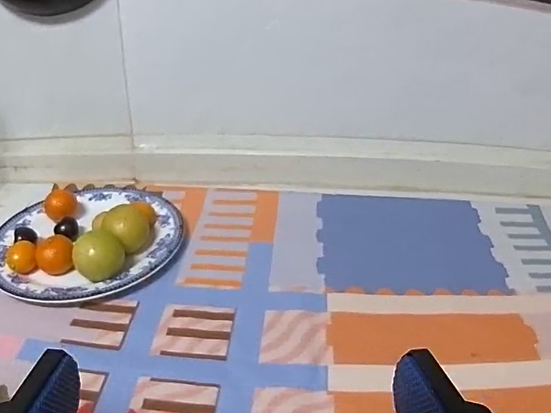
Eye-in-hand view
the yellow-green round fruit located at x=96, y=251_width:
48 millimetres
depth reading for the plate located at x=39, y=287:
423 millimetres
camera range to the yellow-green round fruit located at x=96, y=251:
422 millimetres
